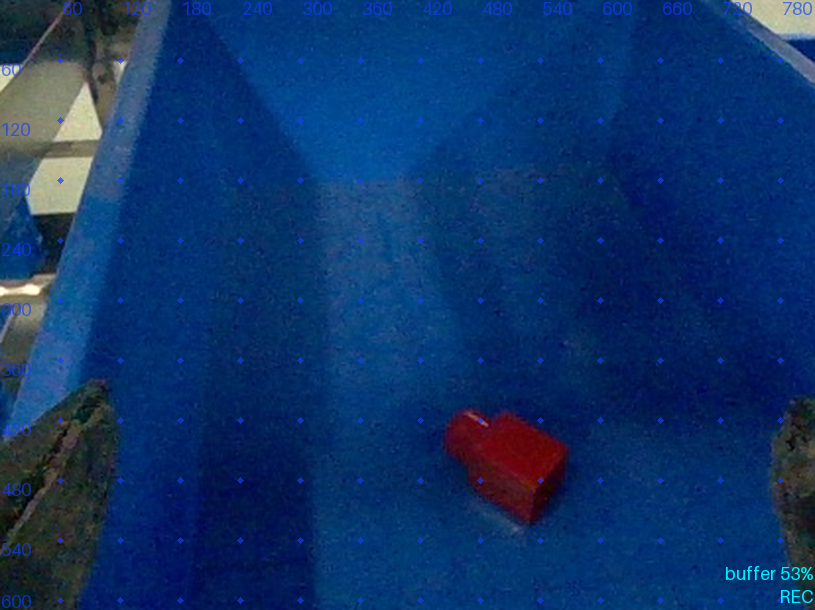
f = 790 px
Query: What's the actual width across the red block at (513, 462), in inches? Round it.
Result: 2
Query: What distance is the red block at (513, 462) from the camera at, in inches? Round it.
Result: 15
